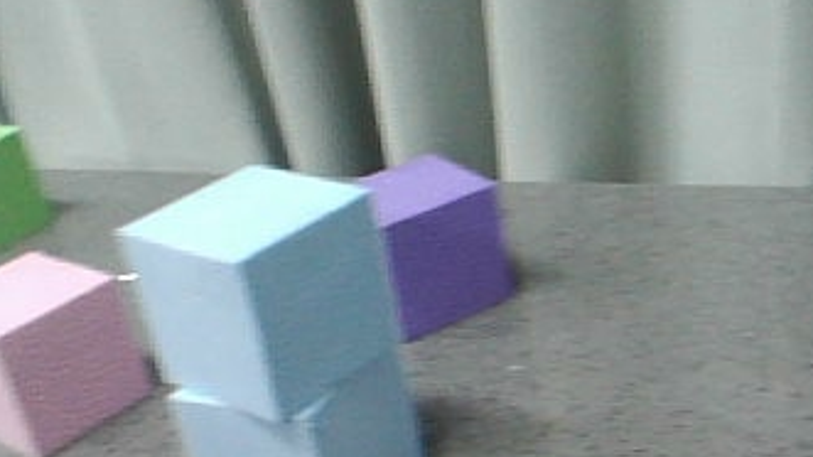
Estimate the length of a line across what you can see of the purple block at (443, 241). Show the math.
True size ≈ 7.8 cm
Edge pixels: (421, 159), (464, 315)
Size in the image = sqrt((464 - 421)^2 + (315 - 159)^2) = 162 px
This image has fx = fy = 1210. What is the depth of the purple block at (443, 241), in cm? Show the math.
Depth = focal length * true size / size in the image = 1210 * 7.8 / 162 = 58.3 cm
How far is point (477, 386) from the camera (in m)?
0.516
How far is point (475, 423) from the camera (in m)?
0.493
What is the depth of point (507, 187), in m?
0.692
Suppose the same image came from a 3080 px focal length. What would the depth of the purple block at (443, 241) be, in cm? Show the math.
Depth = focal length * true size / size in the image = 3080 * 7.8 / 162 = 148.3 cm
